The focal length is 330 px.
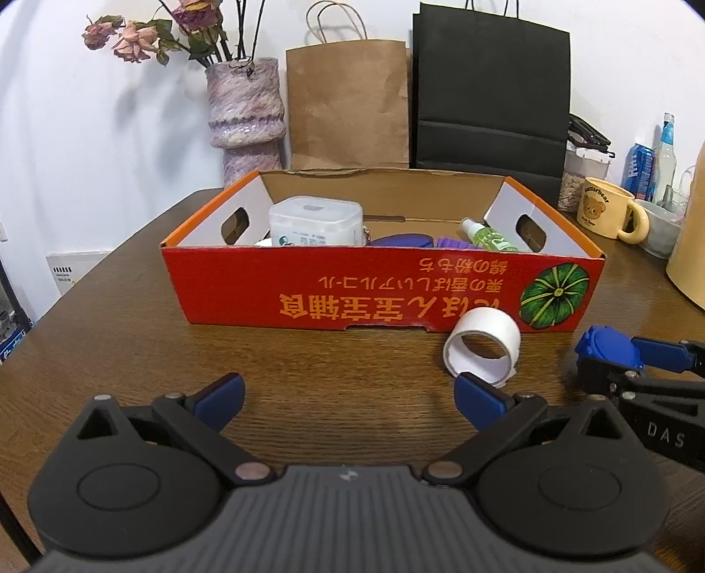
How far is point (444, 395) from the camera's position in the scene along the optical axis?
7.49 inches

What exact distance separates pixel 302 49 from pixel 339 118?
0.15 m

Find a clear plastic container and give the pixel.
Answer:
(315, 220)

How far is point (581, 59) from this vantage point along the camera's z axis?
15.81 inches

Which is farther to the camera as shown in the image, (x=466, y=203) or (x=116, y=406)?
(x=466, y=203)

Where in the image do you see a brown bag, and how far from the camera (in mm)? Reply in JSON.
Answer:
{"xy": [347, 102], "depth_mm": 476}

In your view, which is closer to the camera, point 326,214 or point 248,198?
point 326,214

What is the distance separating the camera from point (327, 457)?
0.16m

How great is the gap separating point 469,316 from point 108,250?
97.7 cm

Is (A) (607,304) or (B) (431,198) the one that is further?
(B) (431,198)

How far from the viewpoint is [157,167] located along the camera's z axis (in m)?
0.62

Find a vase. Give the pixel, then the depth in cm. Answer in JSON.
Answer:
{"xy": [247, 115], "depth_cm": 44.6}

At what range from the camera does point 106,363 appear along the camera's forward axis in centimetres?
20.9

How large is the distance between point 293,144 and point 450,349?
19.33 inches

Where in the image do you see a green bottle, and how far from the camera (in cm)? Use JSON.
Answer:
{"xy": [487, 233], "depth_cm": 31.7}

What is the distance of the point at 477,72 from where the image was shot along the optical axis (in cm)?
38.7

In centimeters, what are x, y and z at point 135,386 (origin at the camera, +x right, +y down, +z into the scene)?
(-15.4, 6.6, 19.3)

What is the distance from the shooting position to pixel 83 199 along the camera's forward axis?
677 mm

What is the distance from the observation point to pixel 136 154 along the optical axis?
0.61m

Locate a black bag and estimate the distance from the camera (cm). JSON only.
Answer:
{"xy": [489, 92], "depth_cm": 40.0}

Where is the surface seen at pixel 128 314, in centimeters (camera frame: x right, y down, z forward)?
(-21.3, 1.9, 26.4)

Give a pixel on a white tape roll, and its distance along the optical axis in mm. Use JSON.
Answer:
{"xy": [482, 350], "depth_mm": 219}

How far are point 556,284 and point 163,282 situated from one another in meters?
0.36
